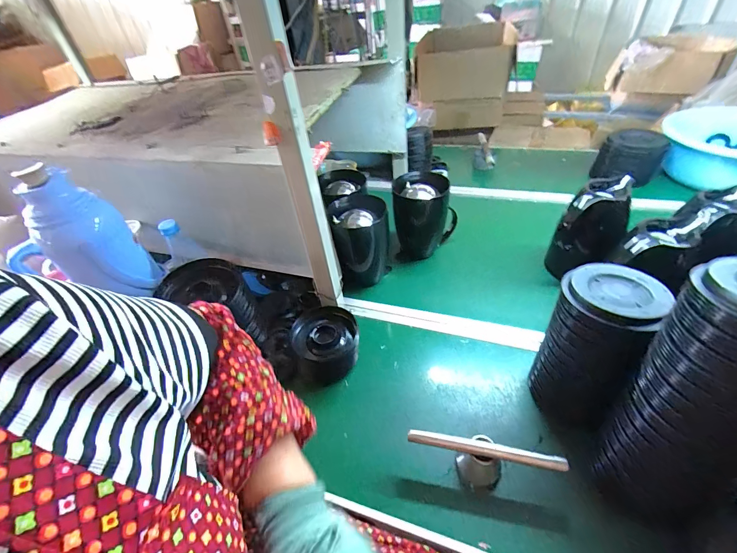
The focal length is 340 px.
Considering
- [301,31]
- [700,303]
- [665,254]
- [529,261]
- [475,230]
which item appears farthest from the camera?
[301,31]

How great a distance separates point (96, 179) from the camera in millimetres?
729

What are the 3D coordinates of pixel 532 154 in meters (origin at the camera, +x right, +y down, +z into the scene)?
(0.584, -0.435, 1.197)

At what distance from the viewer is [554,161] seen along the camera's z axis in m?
1.20

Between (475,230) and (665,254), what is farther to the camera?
(475,230)

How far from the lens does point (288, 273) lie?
75.8 cm

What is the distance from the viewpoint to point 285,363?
2.164 feet

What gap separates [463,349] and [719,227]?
1.552ft

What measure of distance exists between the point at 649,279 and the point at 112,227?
832 millimetres

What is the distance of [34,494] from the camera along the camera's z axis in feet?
0.51

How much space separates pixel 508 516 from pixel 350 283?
0.51m

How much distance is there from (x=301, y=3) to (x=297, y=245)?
0.94m

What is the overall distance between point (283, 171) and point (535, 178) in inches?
41.26

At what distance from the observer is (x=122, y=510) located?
178 millimetres

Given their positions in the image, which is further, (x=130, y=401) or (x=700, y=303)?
(x=700, y=303)

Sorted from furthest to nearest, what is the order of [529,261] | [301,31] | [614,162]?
[301,31] → [614,162] → [529,261]

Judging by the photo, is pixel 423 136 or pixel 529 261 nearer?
pixel 529 261

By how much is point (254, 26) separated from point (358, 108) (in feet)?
1.99

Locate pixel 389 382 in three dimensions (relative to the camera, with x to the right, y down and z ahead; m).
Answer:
(0.038, 0.193, 0.608)

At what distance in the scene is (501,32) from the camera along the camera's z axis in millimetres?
2088

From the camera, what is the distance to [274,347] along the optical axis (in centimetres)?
66.1

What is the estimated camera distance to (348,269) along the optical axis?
75.8 centimetres

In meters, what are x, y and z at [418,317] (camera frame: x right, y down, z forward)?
(0.106, 0.088, 0.715)
